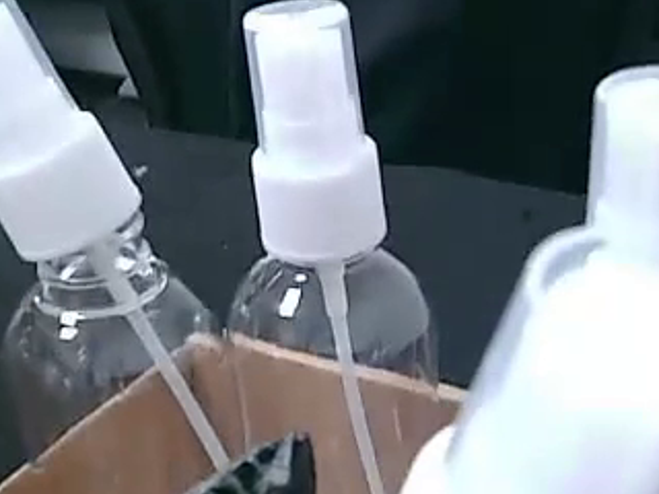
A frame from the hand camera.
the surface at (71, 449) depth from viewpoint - 7.1 in
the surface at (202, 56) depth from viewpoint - 24.7 in
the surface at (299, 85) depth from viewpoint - 6.1 in
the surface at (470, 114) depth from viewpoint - 24.8 in
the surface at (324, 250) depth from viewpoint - 6.5 in
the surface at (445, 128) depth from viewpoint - 23.6 in
